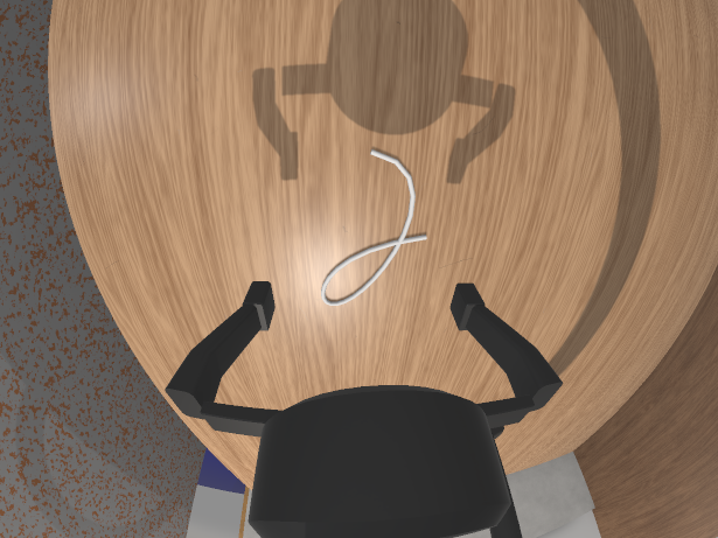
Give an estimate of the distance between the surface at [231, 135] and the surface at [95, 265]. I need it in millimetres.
about 225 mm
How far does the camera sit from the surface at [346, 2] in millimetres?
about 128 mm
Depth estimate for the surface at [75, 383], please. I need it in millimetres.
about 302 mm
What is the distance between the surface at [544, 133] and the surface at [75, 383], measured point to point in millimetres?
about 739 mm
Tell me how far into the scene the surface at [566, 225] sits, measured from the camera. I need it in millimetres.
about 220 mm
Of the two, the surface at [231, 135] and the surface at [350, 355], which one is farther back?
the surface at [350, 355]
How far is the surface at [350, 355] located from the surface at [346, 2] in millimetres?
about 311 mm
